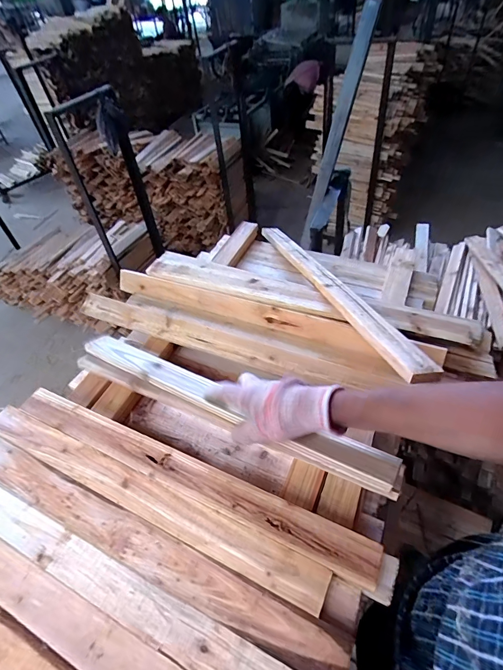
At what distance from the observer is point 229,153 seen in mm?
2371

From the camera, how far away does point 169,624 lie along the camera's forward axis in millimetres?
334

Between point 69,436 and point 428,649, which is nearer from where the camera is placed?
point 428,649

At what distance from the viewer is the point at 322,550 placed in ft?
1.192

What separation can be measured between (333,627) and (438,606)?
0.109 meters

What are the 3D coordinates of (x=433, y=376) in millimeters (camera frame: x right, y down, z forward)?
(201, 46, 396)

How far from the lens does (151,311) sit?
2.164ft

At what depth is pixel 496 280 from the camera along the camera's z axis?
1.090 meters

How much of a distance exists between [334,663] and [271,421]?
21.0 centimetres

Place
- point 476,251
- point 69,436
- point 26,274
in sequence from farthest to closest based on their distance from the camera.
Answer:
point 26,274
point 476,251
point 69,436

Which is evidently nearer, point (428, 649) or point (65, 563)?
point (428, 649)

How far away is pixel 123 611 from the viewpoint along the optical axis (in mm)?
344

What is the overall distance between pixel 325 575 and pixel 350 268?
0.566 metres

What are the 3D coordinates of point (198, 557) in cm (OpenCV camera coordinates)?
(-5.4, 22.9, 36.8)

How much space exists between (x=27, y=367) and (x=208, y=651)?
2695 millimetres

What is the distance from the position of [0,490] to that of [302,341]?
449mm

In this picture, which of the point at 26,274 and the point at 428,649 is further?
the point at 26,274

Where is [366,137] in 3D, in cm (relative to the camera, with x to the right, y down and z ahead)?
(79.1, -136.5, 247.2)

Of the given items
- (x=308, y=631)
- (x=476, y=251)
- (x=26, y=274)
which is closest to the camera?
(x=308, y=631)

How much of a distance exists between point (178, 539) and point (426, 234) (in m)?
1.288

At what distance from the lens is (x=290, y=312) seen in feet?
1.928

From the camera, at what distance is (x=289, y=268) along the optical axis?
761 mm

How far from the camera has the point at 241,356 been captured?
0.555m
